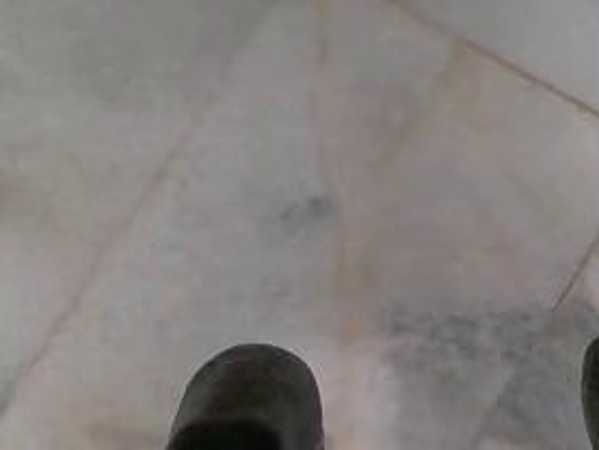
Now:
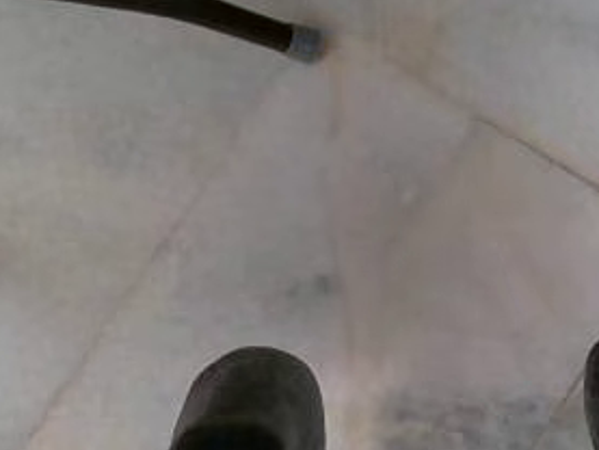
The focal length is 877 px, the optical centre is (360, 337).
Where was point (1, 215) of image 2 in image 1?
[0, 151]
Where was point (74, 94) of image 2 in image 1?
[70, 33]
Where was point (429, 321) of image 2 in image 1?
[420, 236]
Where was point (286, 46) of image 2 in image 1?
out of view
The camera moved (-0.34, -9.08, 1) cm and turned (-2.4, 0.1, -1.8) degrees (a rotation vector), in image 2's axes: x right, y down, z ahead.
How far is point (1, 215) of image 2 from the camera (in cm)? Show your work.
Same point in image 1: (0, 151)
Lens distortion: small
With the camera's turn undone = (0, 151) rotated by (2.4, -0.1, 1.8) degrees = (1, 101)
Disparity in y = 101 - 215 = -114 px
Pixels from centre = 101 - 337 = -236 px
Depth = (focal length * move down - pixels from centre * move ahead) / disparity = (877 * (-9.08) - (-236) * 1) / (-114) = (-7963.16 - (-236)) / (-114) = -7727.16 / (-114) = 67.8 cm
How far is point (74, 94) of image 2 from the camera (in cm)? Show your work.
Same point in image 1: (70, 33)
Lens distortion: small
With the camera's turn undone = (70, 33) rotated by (2.4, -0.1, 1.8) degrees = (74, -18)
Disparity in y = -18 - 94 = -112 px
Pixels from centre = -18 - 337 = -355 px
Depth = (focal length * move down - pixels from centre * move ahead) / disparity = (877 * (-9.08) - (-355) * 1) / (-112) = (-7963.16 - (-355)) / (-112) = -7608.16 / (-112) = 67.9 cm
